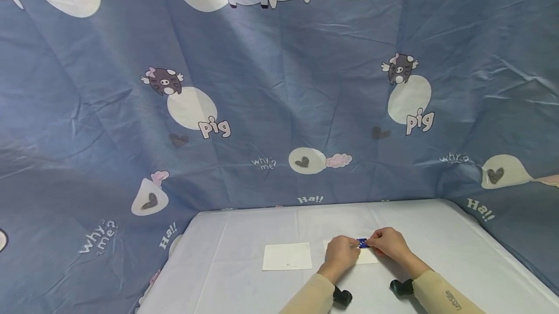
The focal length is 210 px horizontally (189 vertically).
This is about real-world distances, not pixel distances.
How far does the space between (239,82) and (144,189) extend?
0.383 metres

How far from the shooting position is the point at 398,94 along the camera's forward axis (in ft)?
1.768

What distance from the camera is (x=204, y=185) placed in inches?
29.33

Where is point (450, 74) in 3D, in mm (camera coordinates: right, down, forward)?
(426, -237, 536)

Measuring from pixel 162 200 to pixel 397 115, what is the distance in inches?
27.76

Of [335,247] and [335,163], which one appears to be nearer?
[335,247]

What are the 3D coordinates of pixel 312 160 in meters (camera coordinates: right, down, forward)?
(0.091, 0.014, 0.679)

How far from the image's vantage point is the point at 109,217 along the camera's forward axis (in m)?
0.474

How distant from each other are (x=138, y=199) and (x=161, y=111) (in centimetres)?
27.1

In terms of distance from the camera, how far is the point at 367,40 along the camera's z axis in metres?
0.472

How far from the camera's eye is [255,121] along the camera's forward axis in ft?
1.994

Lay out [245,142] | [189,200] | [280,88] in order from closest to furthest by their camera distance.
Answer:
1. [280,88]
2. [245,142]
3. [189,200]

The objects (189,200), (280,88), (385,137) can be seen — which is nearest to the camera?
(280,88)

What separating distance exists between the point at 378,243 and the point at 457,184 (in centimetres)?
36.9

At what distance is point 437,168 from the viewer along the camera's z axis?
0.679 m

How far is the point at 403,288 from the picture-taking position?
0.494m

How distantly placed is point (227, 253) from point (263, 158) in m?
0.352

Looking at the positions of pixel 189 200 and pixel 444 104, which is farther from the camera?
pixel 189 200

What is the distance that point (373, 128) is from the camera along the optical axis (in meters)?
0.587

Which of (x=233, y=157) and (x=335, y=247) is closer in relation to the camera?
(x=335, y=247)

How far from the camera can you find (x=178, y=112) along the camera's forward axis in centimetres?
59.6

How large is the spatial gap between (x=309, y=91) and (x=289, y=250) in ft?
1.725

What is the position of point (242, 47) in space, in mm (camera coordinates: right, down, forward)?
(-100, -285, 487)
